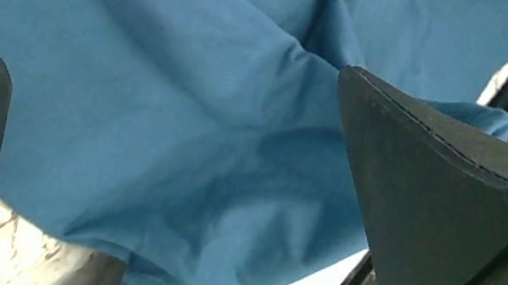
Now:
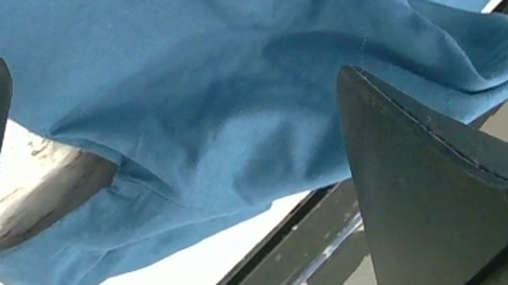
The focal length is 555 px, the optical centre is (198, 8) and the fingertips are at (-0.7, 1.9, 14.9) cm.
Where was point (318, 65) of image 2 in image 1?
[307, 157]
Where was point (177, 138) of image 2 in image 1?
[180, 231]
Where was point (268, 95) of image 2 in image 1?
[264, 187]
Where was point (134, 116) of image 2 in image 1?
[140, 214]
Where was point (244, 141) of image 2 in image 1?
[244, 231]
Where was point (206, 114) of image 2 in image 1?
[206, 208]
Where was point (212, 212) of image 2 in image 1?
out of view
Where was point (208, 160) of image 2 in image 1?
[210, 250]
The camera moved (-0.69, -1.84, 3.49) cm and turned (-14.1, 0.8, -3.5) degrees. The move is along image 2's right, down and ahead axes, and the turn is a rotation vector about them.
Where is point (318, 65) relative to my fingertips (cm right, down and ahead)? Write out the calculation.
Same point in image 1: (307, 157)
Lens distortion: small
Corrected for the turn = (307, 157) rotated by (14.1, -0.8, 3.5) degrees = (290, 23)
Shift in y = 23 - 65 = -42 px
Pixels from centre = 23 - 8 = 15 px
Depth = (focal length * move down - pixels from centre * move ahead) / shift = (555 * (-1.84) - 15 * 3.49) / (-42) = (-1021.2 - 52.35) / (-42) = -1073.55 / (-42) = 25.6 cm
Right of the camera = (x - centre x) * depth / focal length = (318 - 198) * 25.6 / 555 = 5.5 cm
Down from the camera = (y - centre y) * depth / focal length = (65 - 8) * 25.6 / 555 = 2.6 cm
From the fingertips = (right, down, depth) - fingertips = (5.5, 2.6, 25.6) - (-0.7, 1.9, 14.9) = (6.2, 0.7, 10.7) cm
If I closed now, would that point be between the fingertips? no
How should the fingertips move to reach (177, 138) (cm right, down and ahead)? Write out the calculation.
Same point in image 1: (180, 231)
Lens distortion: small
Corrected for the turn = (180, 231) rotated by (14.1, -0.8, 3.5) degrees = (165, 82)
Shift in y = 82 - 138 = -56 px
Pixels from centre = 82 - 8 = 74 px
Depth = (focal length * move down - pixels from centre * move ahead) / shift = (555 * (-1.84) - 74 * 3.49) / (-56) = (-1021.2 - 258.26) / (-56) = -1279.46 / (-56) = 22.8 cm
Right of the camera = (x - centre x) * depth / focal length = (177 - 198) * 22.8 / 555 = -0.9 cm
Down from the camera = (y - centre y) * depth / focal length = (138 - 8) * 22.8 / 555 = 5.3 cm
From the fingertips = (right, down, depth) - fingertips = (-0.9, 5.3, 22.8) - (-0.7, 1.9, 14.9) = (-0.2, 3.4, 7.9) cm
If I closed now, would that point be between the fingertips? no
